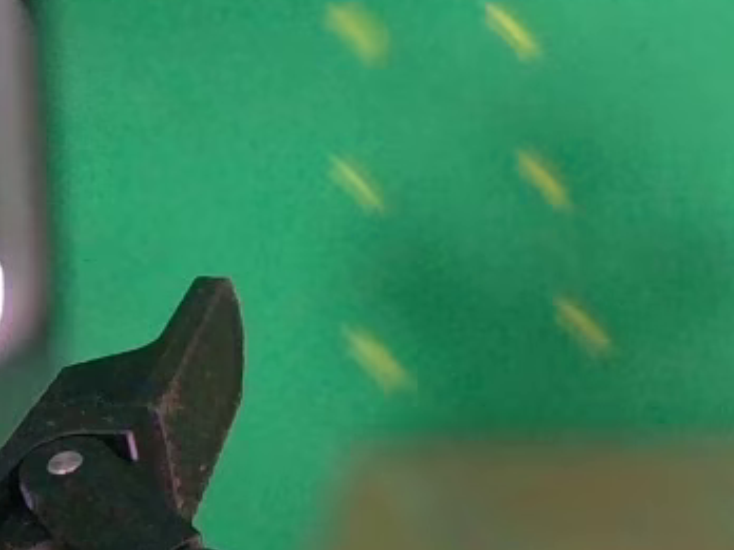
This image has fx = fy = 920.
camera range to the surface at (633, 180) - 14.0 inches
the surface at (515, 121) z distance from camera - 14.2 inches
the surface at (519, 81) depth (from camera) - 14.1 inches
